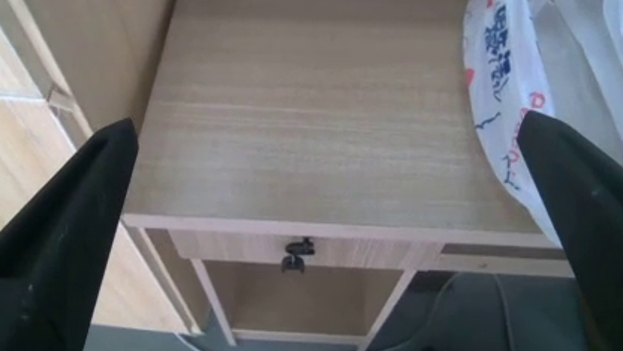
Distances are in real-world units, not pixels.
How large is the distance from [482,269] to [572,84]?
0.226 meters

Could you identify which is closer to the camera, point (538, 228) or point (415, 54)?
point (538, 228)

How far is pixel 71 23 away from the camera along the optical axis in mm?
381

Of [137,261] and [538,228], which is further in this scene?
[137,261]

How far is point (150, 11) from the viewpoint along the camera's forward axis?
543mm

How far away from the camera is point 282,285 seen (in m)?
1.032

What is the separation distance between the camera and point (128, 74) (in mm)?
502

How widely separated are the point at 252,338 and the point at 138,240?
20.25 inches

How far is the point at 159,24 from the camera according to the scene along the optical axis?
57.4cm

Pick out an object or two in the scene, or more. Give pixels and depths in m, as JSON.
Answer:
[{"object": "bag", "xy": [580, 53], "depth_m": 0.571}]

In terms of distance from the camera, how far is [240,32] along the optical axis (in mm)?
578

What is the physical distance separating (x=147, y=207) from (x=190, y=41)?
0.217 metres

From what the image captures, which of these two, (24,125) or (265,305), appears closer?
(24,125)

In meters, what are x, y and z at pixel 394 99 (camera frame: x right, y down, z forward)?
(0.087, -0.080, 0.537)

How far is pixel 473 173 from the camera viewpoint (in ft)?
1.624

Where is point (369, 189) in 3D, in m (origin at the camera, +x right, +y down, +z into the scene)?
(0.053, 0.014, 0.477)

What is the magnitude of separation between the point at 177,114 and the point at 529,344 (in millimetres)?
959

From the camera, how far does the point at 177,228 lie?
0.463 metres
